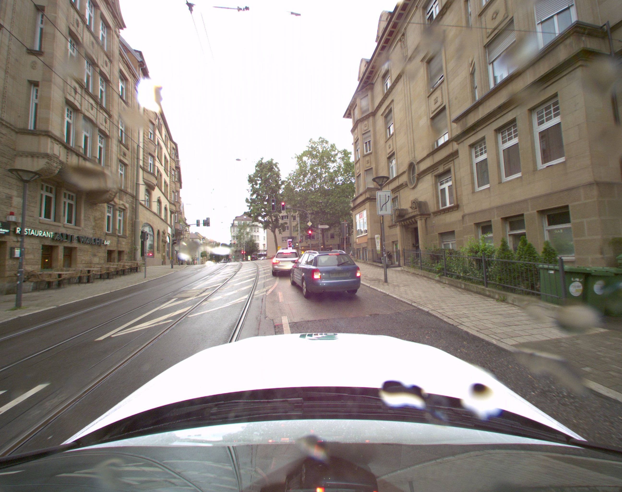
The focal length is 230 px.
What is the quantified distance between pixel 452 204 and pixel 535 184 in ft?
16.1

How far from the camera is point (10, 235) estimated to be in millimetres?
9183

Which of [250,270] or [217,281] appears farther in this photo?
[250,270]

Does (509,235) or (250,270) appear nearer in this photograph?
(509,235)

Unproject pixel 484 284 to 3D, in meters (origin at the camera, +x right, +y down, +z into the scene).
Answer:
(4.96, 1.16, 6.84)

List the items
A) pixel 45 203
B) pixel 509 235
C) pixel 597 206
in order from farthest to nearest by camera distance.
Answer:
pixel 45 203 → pixel 509 235 → pixel 597 206

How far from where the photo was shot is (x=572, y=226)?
621 centimetres

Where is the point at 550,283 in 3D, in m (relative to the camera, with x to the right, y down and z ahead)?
(5.06, 0.83, 5.00)

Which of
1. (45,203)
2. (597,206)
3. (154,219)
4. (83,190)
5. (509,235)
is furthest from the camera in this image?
(154,219)

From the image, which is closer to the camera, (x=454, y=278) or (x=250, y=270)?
(x=454, y=278)

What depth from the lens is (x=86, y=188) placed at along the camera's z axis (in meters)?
13.6

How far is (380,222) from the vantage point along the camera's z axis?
19.4 m

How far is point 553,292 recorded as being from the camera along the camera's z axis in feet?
16.6

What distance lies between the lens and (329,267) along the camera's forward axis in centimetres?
672

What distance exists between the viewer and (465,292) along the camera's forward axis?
718cm

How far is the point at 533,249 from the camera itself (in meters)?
7.17

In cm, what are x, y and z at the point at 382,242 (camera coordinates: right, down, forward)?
(554, -21, 1914)

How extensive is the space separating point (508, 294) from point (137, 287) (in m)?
14.3

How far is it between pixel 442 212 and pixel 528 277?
728 centimetres

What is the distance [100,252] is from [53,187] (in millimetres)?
4727

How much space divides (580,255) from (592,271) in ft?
5.21

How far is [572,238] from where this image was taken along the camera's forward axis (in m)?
6.22

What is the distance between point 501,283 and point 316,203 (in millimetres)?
39918
